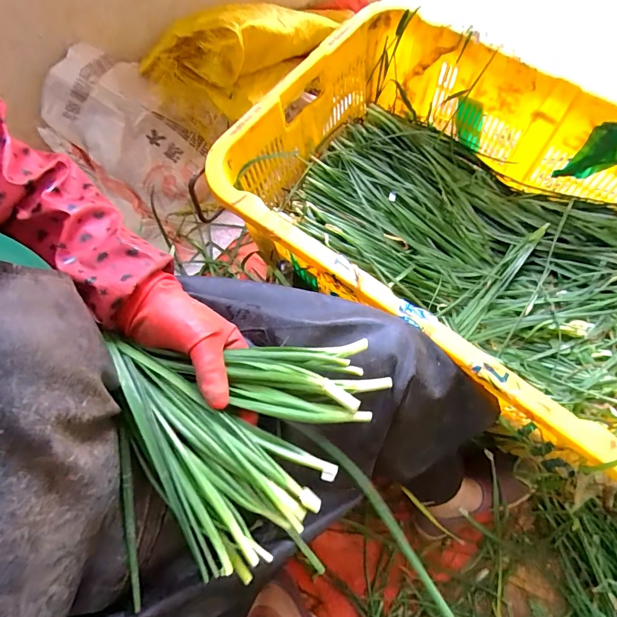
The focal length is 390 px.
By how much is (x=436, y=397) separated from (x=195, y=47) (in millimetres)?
752

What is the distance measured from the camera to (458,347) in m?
0.412

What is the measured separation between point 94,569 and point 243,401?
0.174 meters

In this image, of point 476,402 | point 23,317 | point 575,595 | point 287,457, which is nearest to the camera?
point 23,317

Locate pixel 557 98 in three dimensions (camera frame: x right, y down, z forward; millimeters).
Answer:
(373, -313, 564)

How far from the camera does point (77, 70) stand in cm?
72.0

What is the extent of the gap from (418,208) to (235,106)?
43.6cm

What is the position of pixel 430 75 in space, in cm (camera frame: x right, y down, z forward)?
(21.5, -40.6, 66.8)

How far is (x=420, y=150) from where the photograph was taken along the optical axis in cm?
69.4

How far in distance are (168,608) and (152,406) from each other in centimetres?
18.4

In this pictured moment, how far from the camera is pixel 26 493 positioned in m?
0.215

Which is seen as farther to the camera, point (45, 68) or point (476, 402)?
point (45, 68)

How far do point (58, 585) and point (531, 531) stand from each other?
0.702 meters

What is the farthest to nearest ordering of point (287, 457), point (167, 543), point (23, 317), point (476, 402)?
point (476, 402) → point (167, 543) → point (287, 457) → point (23, 317)

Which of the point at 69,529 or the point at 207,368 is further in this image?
the point at 207,368

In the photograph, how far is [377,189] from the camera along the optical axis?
2.265 ft

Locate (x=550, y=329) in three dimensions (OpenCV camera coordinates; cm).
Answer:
(35.4, 3.2, 55.3)

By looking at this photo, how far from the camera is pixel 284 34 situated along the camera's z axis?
2.443ft

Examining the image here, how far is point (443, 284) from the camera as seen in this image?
63.5cm

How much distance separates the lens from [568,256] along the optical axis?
0.608 metres

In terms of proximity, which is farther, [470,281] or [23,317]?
[470,281]

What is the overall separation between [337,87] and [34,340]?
2.054ft

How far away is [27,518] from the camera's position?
0.215 m
